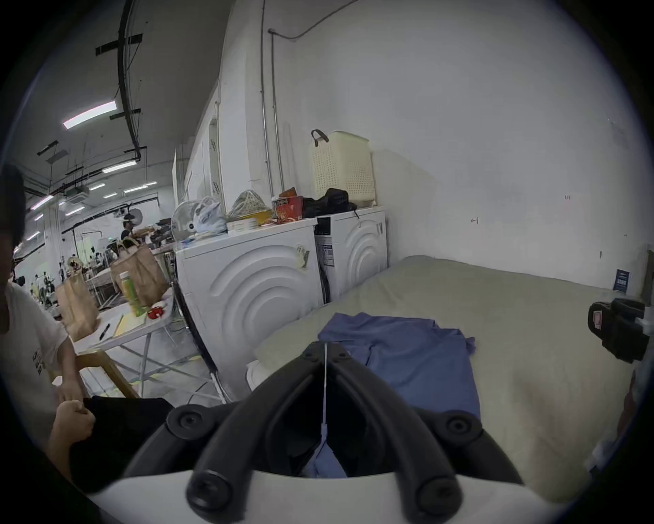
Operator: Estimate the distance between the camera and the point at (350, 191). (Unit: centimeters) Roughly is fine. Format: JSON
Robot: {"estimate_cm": 109}
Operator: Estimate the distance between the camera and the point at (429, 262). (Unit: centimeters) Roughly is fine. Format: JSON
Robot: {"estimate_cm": 106}
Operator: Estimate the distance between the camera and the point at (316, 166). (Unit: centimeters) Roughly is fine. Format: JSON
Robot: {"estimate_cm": 114}
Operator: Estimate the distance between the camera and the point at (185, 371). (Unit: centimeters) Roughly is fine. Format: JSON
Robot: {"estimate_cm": 98}
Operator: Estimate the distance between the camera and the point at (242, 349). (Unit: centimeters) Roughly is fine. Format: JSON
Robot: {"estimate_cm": 62}
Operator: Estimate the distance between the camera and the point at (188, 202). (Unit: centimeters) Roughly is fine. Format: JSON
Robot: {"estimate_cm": 109}
